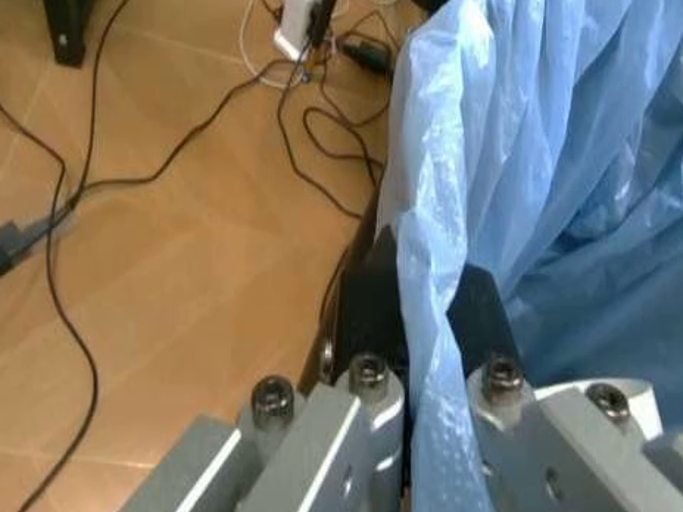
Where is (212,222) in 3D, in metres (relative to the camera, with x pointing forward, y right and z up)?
(1.024, -0.268, 0.052)

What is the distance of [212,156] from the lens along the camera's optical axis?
1095 millimetres

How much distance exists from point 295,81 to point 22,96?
601mm

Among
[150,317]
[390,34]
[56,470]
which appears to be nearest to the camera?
[56,470]

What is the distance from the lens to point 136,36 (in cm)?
119.0

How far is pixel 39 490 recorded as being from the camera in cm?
75.2

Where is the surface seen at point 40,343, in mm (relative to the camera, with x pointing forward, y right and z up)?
(842, -512, -112)

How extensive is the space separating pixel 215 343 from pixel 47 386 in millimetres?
272

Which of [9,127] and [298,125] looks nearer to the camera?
[9,127]

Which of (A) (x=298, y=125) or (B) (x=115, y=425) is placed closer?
(B) (x=115, y=425)

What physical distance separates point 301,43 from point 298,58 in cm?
3.2

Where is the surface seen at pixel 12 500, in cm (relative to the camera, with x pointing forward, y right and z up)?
(74.0, -49.1, -27.5)

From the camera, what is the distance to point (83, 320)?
875 millimetres

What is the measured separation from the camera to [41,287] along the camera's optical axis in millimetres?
883

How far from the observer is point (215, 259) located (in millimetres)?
991

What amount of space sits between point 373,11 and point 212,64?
53.7 centimetres

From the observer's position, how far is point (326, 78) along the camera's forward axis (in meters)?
1.295

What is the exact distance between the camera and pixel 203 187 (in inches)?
41.55

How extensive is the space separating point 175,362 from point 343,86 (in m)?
0.715

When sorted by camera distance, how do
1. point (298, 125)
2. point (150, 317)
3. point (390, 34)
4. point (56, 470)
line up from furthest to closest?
point (390, 34), point (298, 125), point (150, 317), point (56, 470)

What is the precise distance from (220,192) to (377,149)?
0.410 meters

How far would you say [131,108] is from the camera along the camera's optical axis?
1095mm

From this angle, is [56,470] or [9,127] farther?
[9,127]
